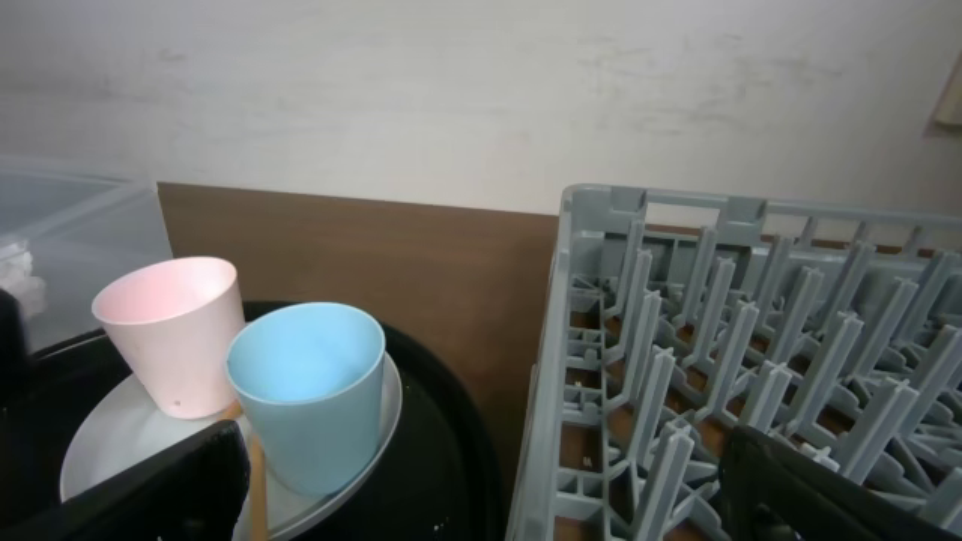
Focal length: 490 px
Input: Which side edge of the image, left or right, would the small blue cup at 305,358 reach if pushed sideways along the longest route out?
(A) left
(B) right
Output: B
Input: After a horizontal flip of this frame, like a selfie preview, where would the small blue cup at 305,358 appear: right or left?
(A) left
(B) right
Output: B
